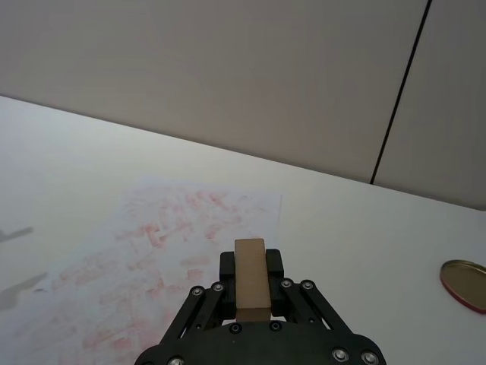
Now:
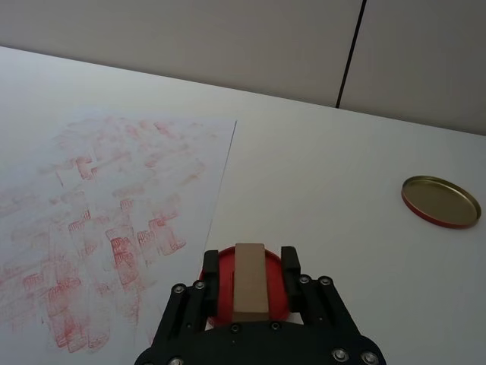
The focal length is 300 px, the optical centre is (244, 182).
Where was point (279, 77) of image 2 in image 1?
[319, 153]
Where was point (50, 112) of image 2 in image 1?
[120, 180]
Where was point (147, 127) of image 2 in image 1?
[204, 198]
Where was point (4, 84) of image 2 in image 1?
[80, 151]
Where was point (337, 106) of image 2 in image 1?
[371, 182]
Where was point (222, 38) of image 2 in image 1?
[269, 118]
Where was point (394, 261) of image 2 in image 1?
[440, 348]
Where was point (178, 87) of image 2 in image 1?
[227, 158]
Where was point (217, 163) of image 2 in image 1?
[268, 237]
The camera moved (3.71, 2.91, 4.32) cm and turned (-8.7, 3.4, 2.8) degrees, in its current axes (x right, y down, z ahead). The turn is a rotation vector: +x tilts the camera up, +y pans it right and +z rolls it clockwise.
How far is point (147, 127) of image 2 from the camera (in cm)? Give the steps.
Same point in image 1: (204, 198)
Lens distortion: small
With the camera's turn undone = (204, 198) rotated by (8.7, -3.4, -2.8) degrees = (185, 155)
Parallax in x = 185 − 147 = 38 px
Pixels from centre = 185 − 244 = -59 px
Depth = (focal length × move right − pixels from centre × move ahead) ÷ parallax = (300 × 3.71 − (-59) × 4.32) ÷ 38 = (1113 − (-254.88)) ÷ 38 = 1367.88 ÷ 38 = 36.0 cm
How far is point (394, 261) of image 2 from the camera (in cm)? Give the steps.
Same point in image 1: (440, 348)
Lens distortion: small
With the camera's turn undone = (440, 348) rotated by (8.7, -3.4, -2.8) degrees = (410, 280)
Parallax in y = 280 − 261 = 19 px
Pixels from centre = 280 − 182 = 98 px
Depth = (focal length × move down − pixels from centre × move ahead) ÷ parallax = (300 × 2.91 − 98 × 4.32) ÷ 19 = (873 − 423.36) ÷ 19 = 449.64 ÷ 19 = 23.7 cm
